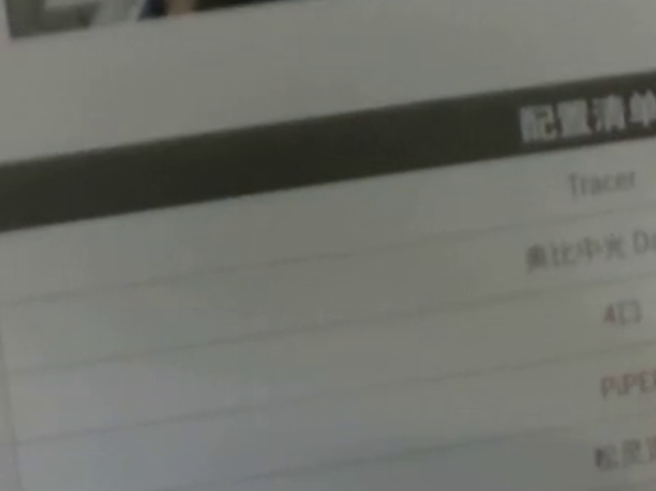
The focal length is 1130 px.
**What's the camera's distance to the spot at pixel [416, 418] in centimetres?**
14.6 cm

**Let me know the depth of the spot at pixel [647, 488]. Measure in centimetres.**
14.9 cm

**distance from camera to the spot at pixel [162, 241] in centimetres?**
14.7 cm

